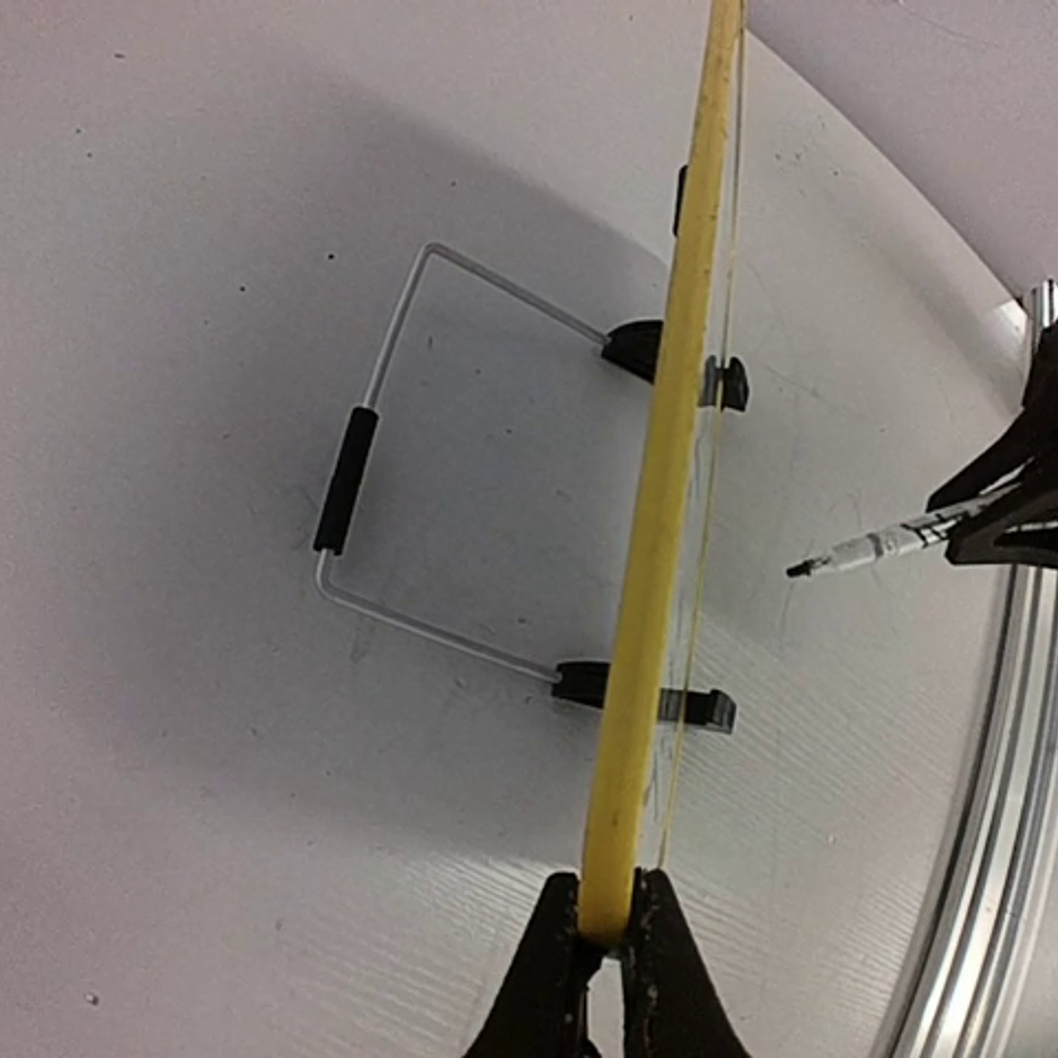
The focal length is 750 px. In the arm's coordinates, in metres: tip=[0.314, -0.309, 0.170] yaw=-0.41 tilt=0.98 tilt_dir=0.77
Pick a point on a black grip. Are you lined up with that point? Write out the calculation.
Black grip: pixel (340, 497)
Going straight down, the gripper lands at: (374, 851)
Gap right in the image ≈ -0.026 m
Gap up in the image ≈ 0.122 m
Image right, in the arm's axes = (cos(yaw), sin(yaw)) = (cos(-0.41), sin(-0.41)) = (0.917, -0.399)
Image up, in the arm's axes = (-sin(yaw), cos(yaw)) = (0.399, 0.917)
Move = gap right * image right + gap up * image up = -0.026 * (0.917, -0.399) + 0.122 * (0.399, 0.917) = (0.025, 0.122) m
New position = tip + move = (0.314, -0.309) + (0.025, 0.122) = (0.339, -0.187) m
Distance to move = sqrt(0.025^2 + 0.122^2) = 0.125 m
Lined up (within 0.02 m)? 0.125 >= 0.02, so no
